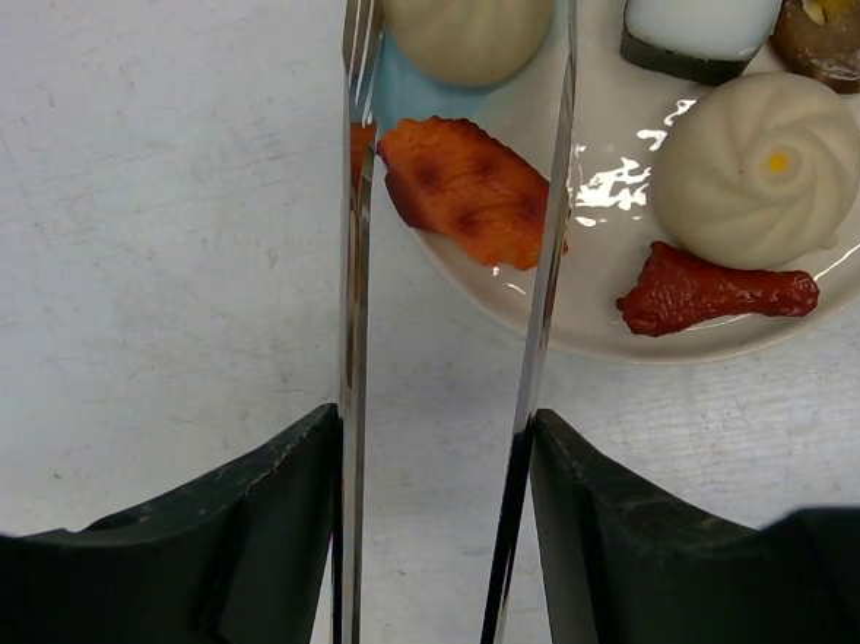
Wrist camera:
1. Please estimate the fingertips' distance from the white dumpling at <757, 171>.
0.115 m.
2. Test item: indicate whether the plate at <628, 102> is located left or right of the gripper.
Right.
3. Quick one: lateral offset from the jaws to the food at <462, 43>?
Right by 0.006 m.
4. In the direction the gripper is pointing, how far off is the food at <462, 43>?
0.113 m.
